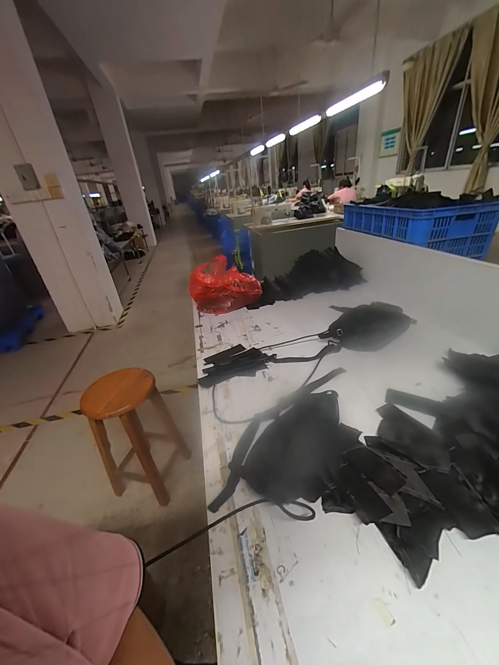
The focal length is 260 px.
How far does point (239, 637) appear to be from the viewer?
1.127 ft

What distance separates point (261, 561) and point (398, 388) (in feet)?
1.686

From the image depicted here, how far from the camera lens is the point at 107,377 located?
1.179 meters

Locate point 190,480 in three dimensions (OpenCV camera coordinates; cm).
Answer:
(-30.1, 75.1, 134.0)

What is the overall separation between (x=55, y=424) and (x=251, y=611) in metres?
2.015

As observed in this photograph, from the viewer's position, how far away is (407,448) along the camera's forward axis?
0.535 metres

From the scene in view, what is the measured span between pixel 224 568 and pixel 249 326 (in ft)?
2.613

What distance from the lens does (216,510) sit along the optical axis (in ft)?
1.578

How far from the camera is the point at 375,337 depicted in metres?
0.861

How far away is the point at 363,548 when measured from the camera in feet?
1.339

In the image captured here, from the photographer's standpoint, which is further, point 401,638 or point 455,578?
point 455,578

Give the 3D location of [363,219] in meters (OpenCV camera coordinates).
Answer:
(0.564, -0.560, 1.308)

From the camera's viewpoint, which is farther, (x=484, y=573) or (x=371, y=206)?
(x=371, y=206)

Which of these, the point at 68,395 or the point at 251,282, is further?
the point at 68,395

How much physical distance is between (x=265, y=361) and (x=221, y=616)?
0.587 meters

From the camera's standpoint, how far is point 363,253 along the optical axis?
4.403 feet

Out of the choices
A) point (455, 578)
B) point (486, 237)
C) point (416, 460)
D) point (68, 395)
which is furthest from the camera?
point (68, 395)

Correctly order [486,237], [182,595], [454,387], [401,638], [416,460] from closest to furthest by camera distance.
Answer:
[401,638] → [416,460] → [454,387] → [182,595] → [486,237]

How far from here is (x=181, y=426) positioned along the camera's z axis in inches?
61.82

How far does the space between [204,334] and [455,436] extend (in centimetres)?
85.5

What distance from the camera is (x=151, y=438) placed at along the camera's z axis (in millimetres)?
1412

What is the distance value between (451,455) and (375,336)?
16.63 inches

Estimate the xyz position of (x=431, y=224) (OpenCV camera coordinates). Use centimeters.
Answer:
(70.7, -42.1, 102.5)
